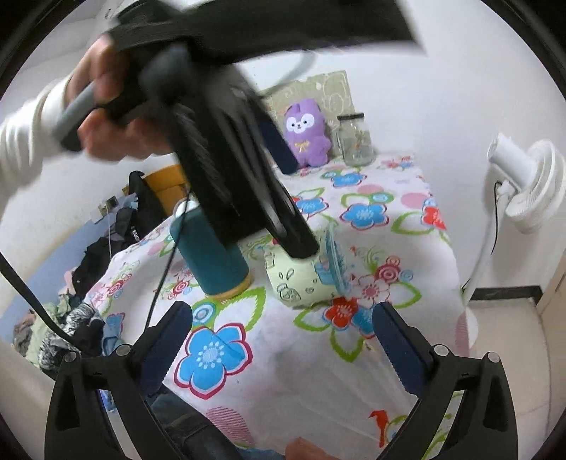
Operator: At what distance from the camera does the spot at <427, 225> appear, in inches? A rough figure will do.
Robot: 10 in
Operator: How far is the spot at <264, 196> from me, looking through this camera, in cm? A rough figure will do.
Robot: 9 cm
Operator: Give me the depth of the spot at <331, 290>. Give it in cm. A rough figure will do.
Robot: 18 cm
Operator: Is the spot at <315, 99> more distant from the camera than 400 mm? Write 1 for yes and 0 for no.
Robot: 1
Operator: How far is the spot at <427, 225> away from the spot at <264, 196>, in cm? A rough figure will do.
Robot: 27 cm
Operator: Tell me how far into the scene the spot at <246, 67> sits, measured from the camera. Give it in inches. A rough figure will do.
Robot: 23 in
